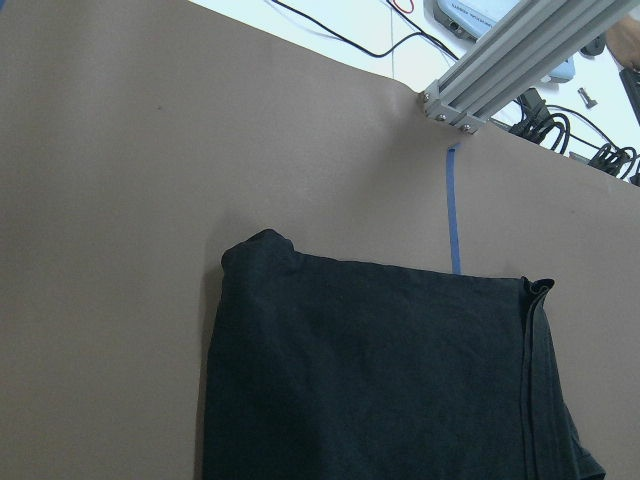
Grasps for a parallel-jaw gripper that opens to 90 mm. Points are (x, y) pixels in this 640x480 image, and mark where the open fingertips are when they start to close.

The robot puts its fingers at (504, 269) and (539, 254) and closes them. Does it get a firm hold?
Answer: No

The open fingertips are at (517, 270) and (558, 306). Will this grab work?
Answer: Yes

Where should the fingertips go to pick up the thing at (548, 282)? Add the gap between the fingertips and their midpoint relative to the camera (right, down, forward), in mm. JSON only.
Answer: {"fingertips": [[520, 304], [555, 287]], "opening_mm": 58, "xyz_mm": [210, 51, 448]}

